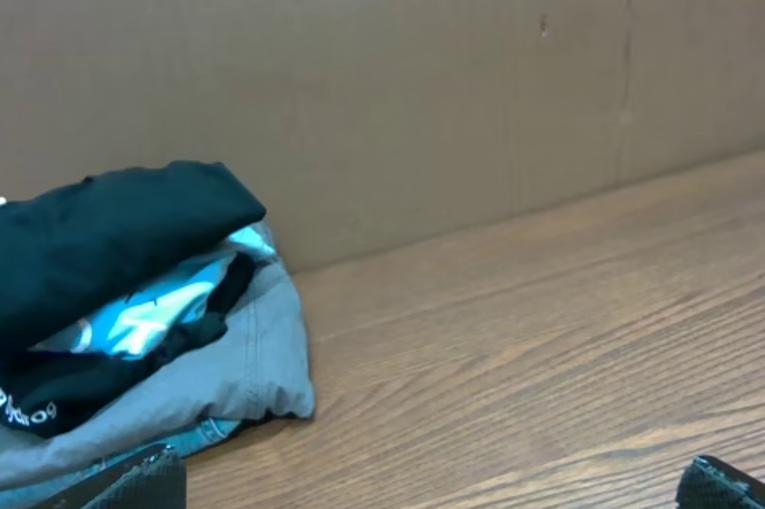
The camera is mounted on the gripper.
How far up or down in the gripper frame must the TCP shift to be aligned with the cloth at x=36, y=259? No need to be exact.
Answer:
Down by 5 cm
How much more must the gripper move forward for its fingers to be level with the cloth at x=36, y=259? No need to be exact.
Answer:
About 23 cm
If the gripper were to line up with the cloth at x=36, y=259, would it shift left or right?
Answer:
Left
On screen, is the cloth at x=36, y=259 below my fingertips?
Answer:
No
